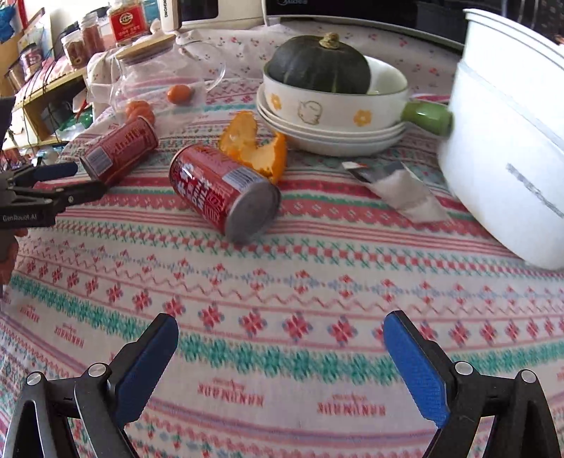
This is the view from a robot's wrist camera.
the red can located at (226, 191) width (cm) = 5
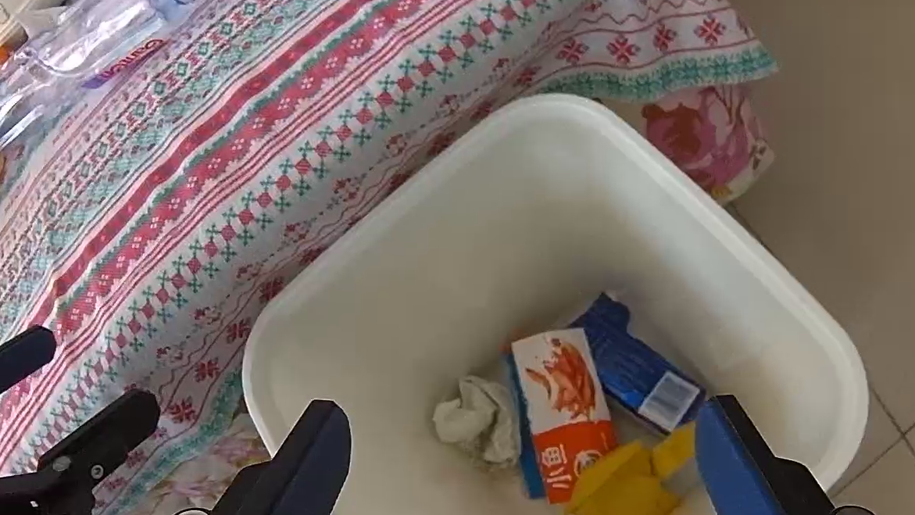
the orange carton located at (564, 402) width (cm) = 6
